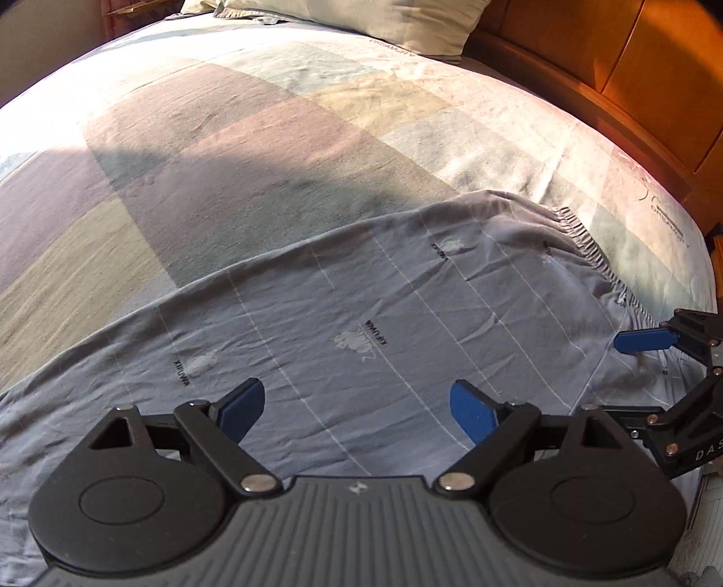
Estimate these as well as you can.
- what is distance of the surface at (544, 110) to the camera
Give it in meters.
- Roughly 0.469m from the viewpoint.
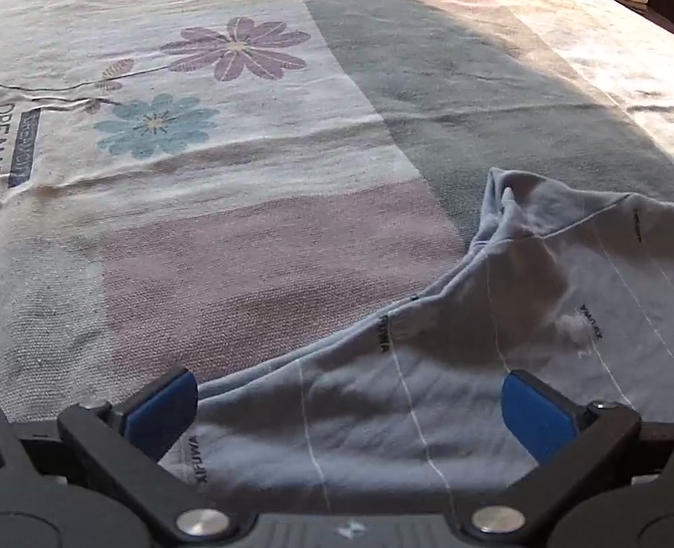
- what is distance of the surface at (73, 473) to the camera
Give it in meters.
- Roughly 0.082m from the viewpoint.
